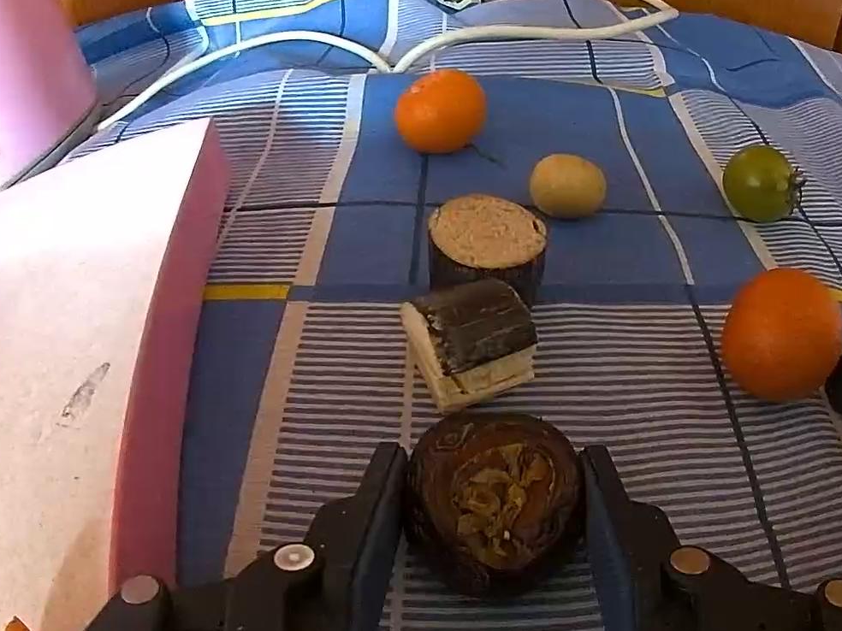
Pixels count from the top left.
To drag the large orange at [783, 334] away from the yellow-brown fruit at [567, 186], should I pull it leftward in the picture?
[A] yes [B] no
=> [B] no
Suppose the mandarin at [440, 109] leans over sideways onto the yellow-brown fruit at [567, 186]. Which side of the mandarin at [440, 109] should be propped, right or left, camera's view?
[A] left [B] right
=> [B] right
In 'the yellow-brown fruit at [567, 186] is ___ the camera than the large orange at [783, 334]', which phrase, closer to or farther from, would make the sentence wrong?
[A] closer to [B] farther from
=> [A] closer to
